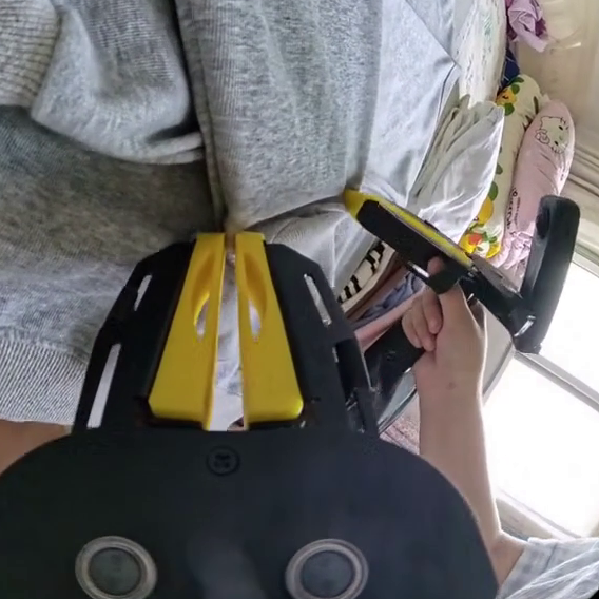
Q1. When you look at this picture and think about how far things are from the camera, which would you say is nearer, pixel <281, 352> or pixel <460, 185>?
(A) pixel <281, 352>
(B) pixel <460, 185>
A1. A

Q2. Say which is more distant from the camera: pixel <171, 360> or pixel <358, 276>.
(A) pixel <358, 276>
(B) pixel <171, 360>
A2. A

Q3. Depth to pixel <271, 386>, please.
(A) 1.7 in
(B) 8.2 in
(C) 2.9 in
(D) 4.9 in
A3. C

